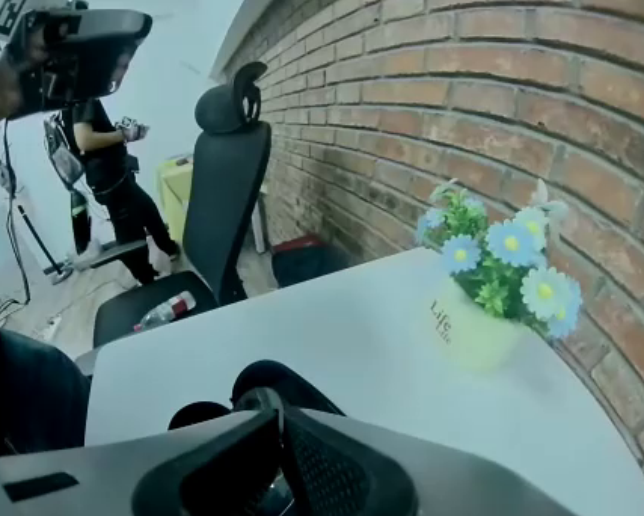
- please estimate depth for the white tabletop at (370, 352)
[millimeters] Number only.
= 250
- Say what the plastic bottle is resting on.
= The plastic bottle is lying on the seat of a black chair.
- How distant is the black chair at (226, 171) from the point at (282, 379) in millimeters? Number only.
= 536
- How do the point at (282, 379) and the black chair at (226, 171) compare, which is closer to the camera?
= point at (282, 379)
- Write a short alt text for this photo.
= A wide-angle view of a room with a white table, a pot of flowers, a brick wall and a person dressed in black in the background.
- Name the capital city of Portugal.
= Lisbon
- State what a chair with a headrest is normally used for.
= It is used for sitting on while supporting the back and head.
